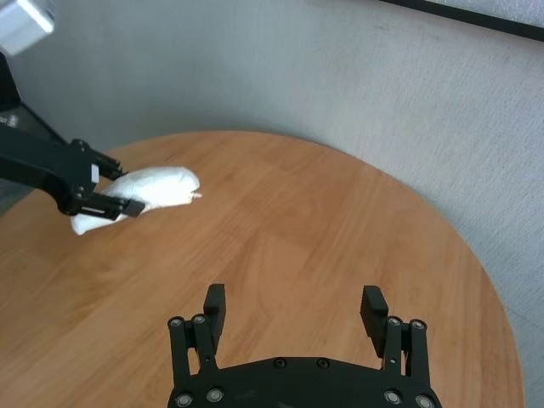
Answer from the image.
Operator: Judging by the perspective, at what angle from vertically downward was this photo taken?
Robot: 50 deg.
